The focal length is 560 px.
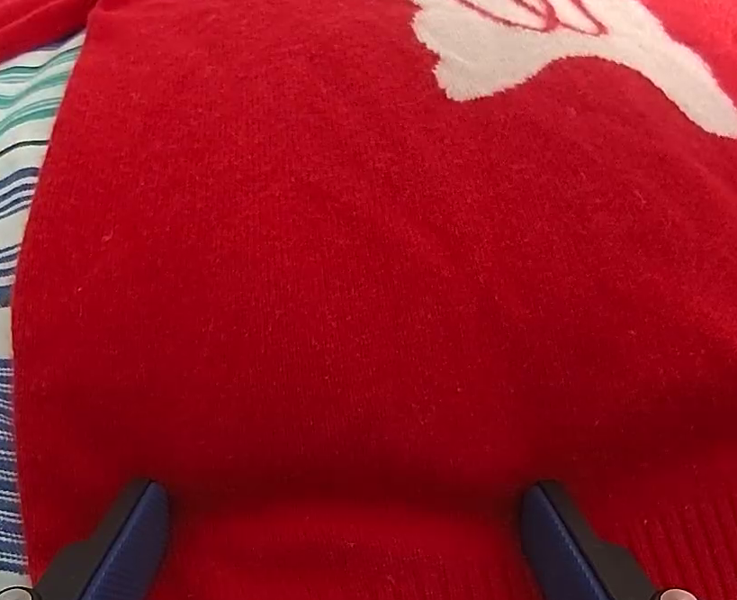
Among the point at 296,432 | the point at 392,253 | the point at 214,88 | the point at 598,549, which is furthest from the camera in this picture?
the point at 214,88

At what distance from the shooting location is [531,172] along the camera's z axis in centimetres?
14.1

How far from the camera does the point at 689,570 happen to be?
0.296ft

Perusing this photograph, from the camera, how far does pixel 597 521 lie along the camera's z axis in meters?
0.099

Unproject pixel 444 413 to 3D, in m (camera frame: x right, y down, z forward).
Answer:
(0.015, 0.022, 0.108)

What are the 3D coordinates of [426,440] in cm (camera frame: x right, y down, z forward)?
(1.2, 2.7, 10.5)

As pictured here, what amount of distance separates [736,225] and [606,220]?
0.044 metres

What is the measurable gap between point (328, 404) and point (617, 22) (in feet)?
0.646

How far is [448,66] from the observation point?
0.167 metres

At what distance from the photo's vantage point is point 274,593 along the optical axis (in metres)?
0.090

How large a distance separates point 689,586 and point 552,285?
7.4 cm

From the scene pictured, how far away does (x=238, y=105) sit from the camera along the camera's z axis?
0.520ft

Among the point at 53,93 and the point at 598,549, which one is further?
the point at 53,93

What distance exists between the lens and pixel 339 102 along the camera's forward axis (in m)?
0.157

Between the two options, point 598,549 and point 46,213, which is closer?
point 598,549

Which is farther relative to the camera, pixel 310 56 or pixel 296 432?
pixel 310 56

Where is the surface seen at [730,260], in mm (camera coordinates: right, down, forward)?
(97, -12, 125)

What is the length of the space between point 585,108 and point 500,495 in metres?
0.120

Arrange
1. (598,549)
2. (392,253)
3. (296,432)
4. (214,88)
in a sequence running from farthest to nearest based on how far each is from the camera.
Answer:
(214,88)
(392,253)
(296,432)
(598,549)

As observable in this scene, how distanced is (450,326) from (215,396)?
0.169 feet

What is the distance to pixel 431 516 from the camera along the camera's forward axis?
99mm

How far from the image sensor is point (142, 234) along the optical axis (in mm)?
132

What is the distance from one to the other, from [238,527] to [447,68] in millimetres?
146
